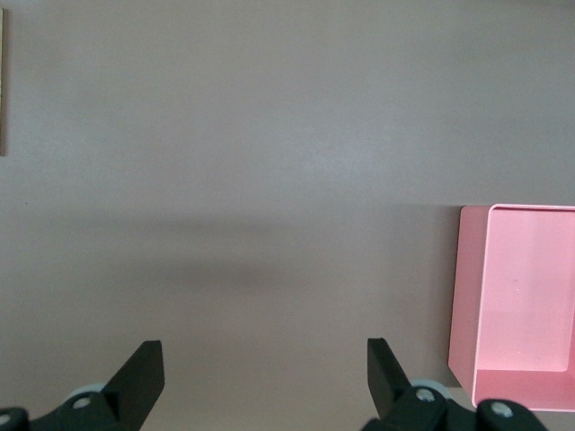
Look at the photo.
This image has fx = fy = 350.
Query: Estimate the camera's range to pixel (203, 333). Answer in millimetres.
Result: 619 mm
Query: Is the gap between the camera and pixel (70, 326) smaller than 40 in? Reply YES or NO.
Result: YES
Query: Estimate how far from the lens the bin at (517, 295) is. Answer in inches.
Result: 24.5 in
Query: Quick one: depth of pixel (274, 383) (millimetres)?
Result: 629 mm
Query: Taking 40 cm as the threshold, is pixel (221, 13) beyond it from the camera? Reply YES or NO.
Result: YES
